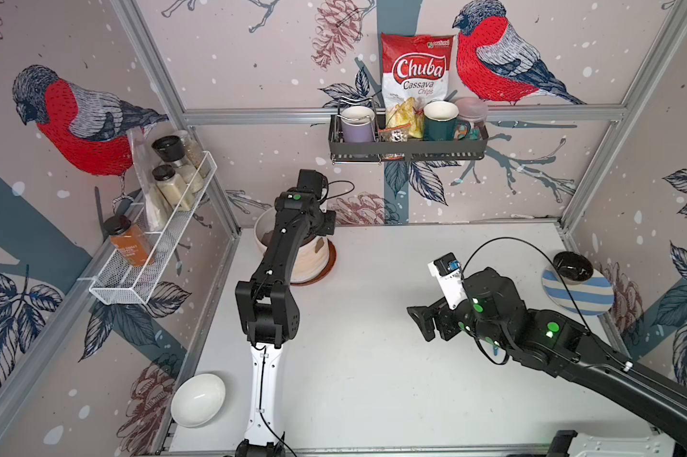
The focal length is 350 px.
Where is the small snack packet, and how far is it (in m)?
(398, 135), 0.860 m
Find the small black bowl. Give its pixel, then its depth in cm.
(574, 266), 106.9 cm
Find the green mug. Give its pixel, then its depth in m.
(441, 118), 0.811 m
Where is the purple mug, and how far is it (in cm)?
(357, 123), 81.4 cm
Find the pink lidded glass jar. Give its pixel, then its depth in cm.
(472, 111), 86.1 cm
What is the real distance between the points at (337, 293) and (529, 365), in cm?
72.2
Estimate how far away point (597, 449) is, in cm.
59.0
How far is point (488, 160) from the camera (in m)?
1.121
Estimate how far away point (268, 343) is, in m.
0.645
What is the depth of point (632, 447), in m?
0.540
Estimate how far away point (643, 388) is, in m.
0.434
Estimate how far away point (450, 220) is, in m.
1.271
